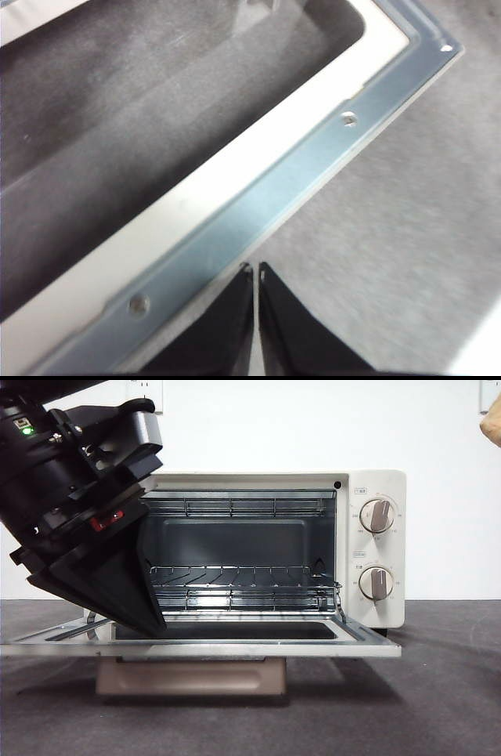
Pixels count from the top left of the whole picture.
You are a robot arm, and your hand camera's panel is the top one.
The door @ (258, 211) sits 0.147m from the camera.
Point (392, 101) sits 0.175m from the camera.
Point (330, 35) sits 0.229m from the camera.
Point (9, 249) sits 0.161m from the camera.
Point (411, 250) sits 0.208m from the camera.
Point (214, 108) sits 0.198m from the camera.
